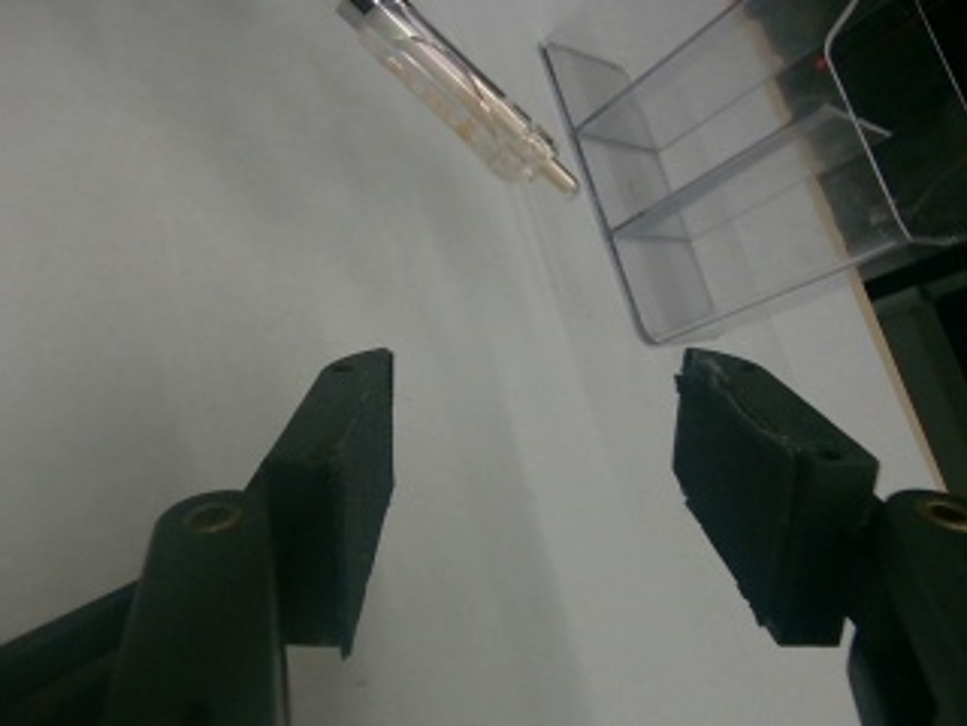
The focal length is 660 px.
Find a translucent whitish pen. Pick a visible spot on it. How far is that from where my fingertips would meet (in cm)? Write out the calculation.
Where the fingertips would meet: at (528, 400), depth ≈ 11.2 cm
Translucent whitish pen: at (430, 68), depth ≈ 13.9 cm
Forward = object depth - fingertip depth = 13.9 - 11.2 = 2.7 cm
Right of the fingertips ≈ -1.8 cm
Down from the fingertips ≈ -6.9 cm
Total distance = √(forward² + right² + down²) = √(2.7² + (-1.8)² + (-6.9)²) = 7.6 cm
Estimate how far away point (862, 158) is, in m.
0.17
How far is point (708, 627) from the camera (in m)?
0.20
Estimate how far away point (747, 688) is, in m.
0.21
